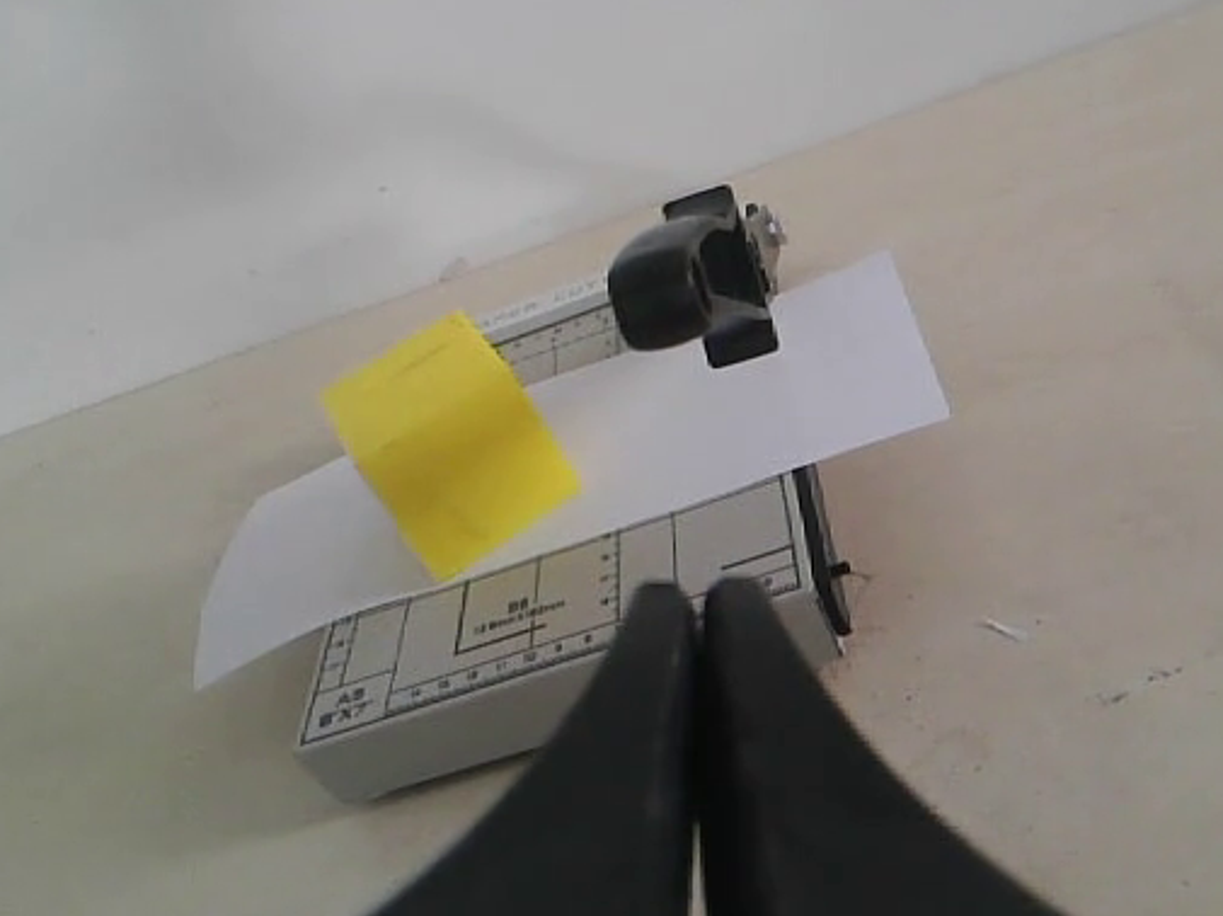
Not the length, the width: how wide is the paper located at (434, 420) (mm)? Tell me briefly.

59 mm, roughly.

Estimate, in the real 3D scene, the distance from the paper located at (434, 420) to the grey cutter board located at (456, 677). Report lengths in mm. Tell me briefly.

Straight line: 83 mm.

